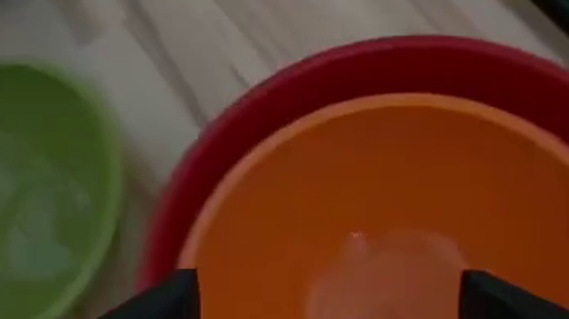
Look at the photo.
Behind point column 509, row 72, at a greater camera distance, sits the orange bowl located at column 406, row 279, by 44 millimetres.
Of point column 167, row 221 and point column 485, row 10, the shallower in depth is point column 167, row 221.
The estimated depth of point column 68, row 122 from the camera is 349 millimetres.
By my estimate, point column 23, row 128 is 362 millimetres from the camera.
The distance from the camera to point column 417, row 138 is 280 millimetres.
